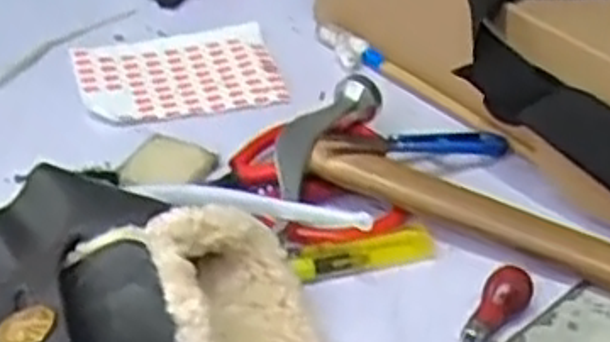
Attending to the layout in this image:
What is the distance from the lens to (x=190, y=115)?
1.870 feet

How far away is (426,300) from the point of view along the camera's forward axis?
1.506 ft

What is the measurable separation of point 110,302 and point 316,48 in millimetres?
302

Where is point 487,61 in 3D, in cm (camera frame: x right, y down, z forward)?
(10.2, -6.1, 54.0)

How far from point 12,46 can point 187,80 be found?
0.505 feet

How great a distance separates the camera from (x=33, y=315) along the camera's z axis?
1.153ft

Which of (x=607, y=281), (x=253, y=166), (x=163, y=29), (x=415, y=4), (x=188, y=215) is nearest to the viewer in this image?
(x=188, y=215)

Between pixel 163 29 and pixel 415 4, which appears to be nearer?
pixel 415 4

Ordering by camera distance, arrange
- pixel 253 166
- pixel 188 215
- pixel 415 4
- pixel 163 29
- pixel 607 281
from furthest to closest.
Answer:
pixel 163 29 > pixel 415 4 > pixel 253 166 > pixel 607 281 > pixel 188 215

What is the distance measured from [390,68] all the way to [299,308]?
0.231 m

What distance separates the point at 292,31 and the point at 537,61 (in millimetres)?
197

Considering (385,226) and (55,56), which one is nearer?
(385,226)

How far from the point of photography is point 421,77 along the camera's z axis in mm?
594

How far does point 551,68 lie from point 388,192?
113 mm

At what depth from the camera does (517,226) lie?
470 millimetres

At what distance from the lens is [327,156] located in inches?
19.45

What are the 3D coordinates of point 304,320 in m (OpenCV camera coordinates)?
(0.000, 0.065, 0.421)

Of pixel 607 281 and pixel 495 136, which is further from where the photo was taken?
pixel 495 136

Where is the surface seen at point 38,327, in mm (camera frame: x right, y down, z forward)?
(-93, 55, 347)

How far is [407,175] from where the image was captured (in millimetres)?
491

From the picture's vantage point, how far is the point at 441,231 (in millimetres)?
481

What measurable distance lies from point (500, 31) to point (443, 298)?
0.156 meters

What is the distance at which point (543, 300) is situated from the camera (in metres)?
0.466
